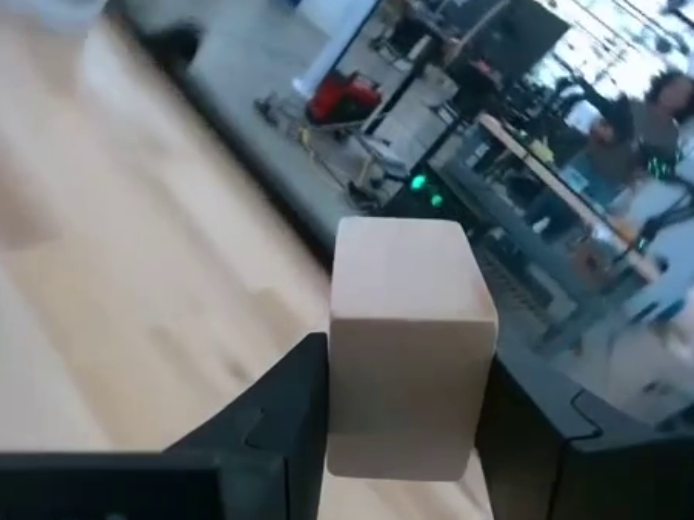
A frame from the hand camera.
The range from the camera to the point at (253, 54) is 3500 mm.
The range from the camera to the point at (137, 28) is 476 mm.
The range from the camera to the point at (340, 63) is 3565 mm.
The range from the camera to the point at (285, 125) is 3183 mm.
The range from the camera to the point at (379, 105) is 3439 mm.
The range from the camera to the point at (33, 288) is 214 mm.
